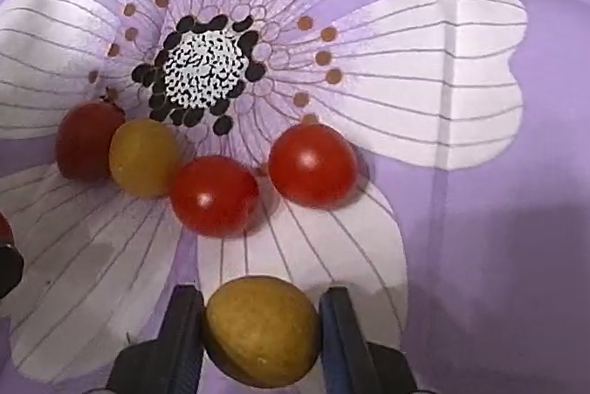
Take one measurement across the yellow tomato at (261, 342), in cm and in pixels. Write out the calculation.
Actual size: about 2.4 cm
Edges: (261, 276), (261, 389)
Apparent size = 389 - 276 = 113 px
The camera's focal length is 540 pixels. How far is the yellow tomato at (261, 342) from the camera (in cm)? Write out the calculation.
Distance from the camera = focal length * actual size / apparent size = 540 * 2.4 / 113 = 11.5 cm
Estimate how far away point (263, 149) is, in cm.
19.0
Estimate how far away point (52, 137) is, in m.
0.203
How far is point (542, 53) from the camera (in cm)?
17.2
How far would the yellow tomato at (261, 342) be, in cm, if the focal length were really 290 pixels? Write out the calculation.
Distance from the camera = focal length * actual size / apparent size = 290 * 2.4 / 113 = 6.2 cm
